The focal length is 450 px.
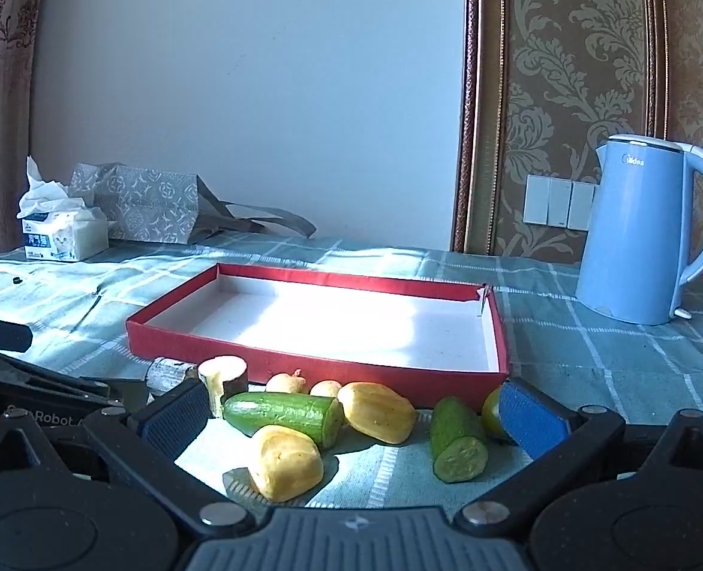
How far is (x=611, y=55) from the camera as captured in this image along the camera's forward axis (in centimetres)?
65.8

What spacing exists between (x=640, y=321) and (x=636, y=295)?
34 mm

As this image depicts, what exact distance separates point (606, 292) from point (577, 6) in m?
0.559

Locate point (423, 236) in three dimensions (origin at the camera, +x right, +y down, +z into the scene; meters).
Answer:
(0.141, -0.096, 0.876)

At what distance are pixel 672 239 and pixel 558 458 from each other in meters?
0.532

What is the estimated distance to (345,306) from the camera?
486mm

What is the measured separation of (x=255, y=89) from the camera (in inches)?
35.61

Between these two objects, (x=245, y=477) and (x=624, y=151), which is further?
(x=624, y=151)

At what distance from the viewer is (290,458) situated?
0.774ft

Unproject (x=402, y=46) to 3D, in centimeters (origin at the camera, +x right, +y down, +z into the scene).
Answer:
(10.0, -47.1, 79.3)

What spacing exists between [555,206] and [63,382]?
80.7cm

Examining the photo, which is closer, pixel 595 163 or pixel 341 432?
pixel 341 432

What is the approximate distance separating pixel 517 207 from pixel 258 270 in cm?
50.9

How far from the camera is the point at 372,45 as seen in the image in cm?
81.2

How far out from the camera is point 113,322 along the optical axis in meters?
0.422

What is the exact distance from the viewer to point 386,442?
28.4cm

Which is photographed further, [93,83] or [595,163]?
[93,83]

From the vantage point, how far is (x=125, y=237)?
2.305 ft

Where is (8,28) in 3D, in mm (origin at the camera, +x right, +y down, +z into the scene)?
(-1022, -751, 864)

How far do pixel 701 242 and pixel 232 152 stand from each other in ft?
3.476

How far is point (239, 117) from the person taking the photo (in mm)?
930

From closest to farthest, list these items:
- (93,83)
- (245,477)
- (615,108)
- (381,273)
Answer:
(245,477)
(381,273)
(615,108)
(93,83)

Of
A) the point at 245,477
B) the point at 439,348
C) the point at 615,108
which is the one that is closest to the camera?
the point at 245,477
